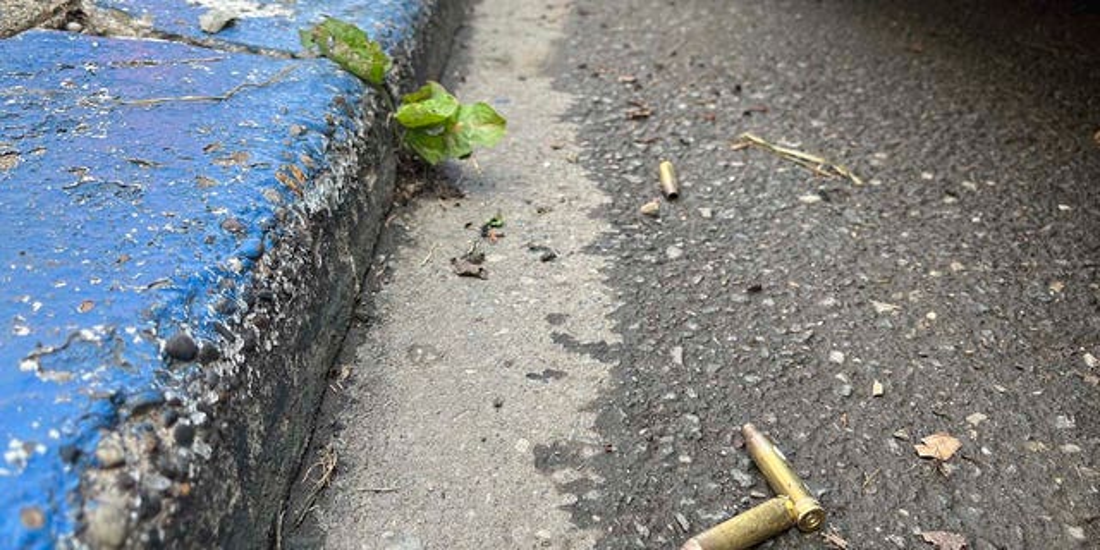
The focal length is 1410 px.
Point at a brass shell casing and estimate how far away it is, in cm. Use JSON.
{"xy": [782, 478], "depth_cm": 42.6}
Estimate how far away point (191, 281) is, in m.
0.408
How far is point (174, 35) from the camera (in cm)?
54.1
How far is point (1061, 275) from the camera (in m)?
0.520
